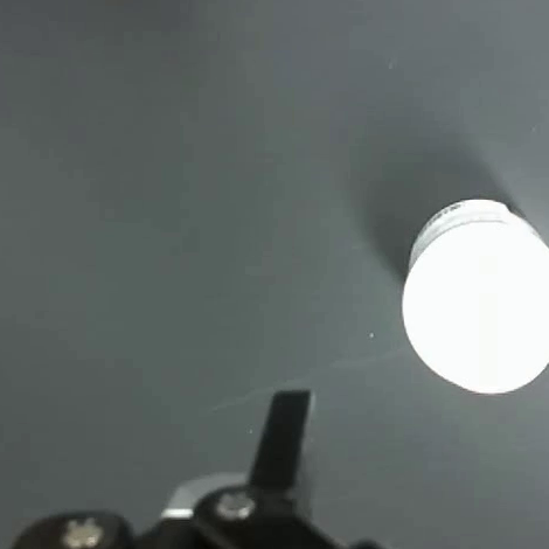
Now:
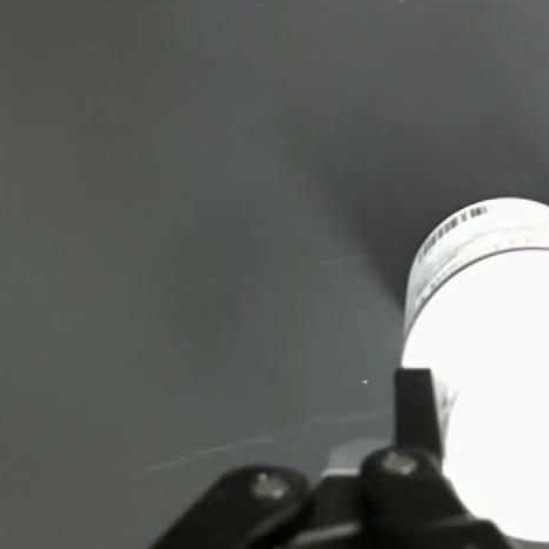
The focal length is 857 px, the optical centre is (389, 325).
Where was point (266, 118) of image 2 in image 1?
[301, 148]
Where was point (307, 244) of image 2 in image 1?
[331, 235]
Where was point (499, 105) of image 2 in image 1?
[460, 133]
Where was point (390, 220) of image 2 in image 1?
[389, 215]
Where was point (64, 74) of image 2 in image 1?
[160, 122]
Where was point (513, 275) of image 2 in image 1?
[472, 234]
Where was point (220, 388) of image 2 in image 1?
[270, 343]
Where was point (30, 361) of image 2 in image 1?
[131, 329]
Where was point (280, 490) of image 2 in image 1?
on the gripper
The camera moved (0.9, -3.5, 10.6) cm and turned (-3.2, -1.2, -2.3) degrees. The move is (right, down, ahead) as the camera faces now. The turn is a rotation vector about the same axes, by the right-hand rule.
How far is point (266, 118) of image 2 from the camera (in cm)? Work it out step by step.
Match in image 1: (301, 148)
Lens distortion: small
Without the rotation = (301, 148) rotated by (3.2, 1.2, 2.3) degrees = (326, 95)
Shift in x = 326 - 266 = 60 px
Pixels from centre = 326 - 389 = -63 px
Depth = (focal length · move right - pixels from centre · move ahead) / shift = (857 · 0.9 - (-63) · 10.6) / 60 = (771.3 - (-667.8)) / 60 = 1439.1 / 60 = 24.0 cm
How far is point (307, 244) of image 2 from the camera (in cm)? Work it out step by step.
Match in image 1: (331, 235)
Lens distortion: small
Without the rotation = (331, 235) rotated by (3.2, 1.2, 2.3) degrees = (353, 184)
Shift in y = 184 - 244 = -60 px
Pixels from centre = 184 - 325 = -141 px
Depth = (focal length · move down - pixels from centre · move ahead) / shift = (857 · (-3.5) - (-141) · 10.6) / (-60) = (-2999.5 - (-1494.6)) / (-60) = -1504.9 / (-60) = 25.1 cm
